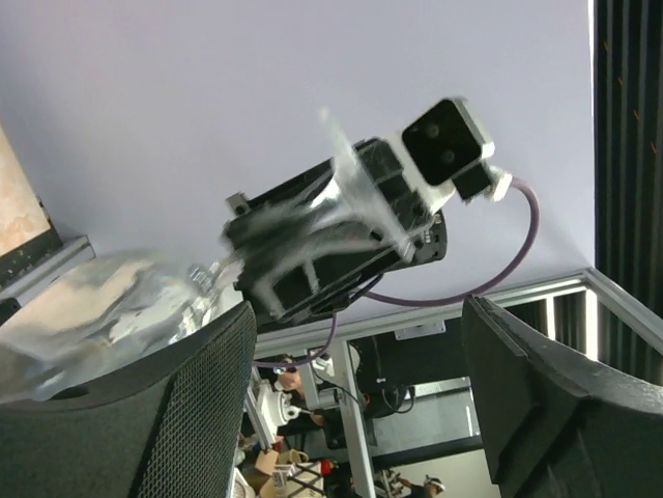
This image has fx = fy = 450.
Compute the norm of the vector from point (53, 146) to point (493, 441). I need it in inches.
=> 34.2in
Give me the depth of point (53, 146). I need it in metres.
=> 0.782m
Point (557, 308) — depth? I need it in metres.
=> 3.753m
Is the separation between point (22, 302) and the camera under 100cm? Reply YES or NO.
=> YES
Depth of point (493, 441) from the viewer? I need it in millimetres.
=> 112mm
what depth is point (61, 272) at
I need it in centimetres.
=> 75.9cm
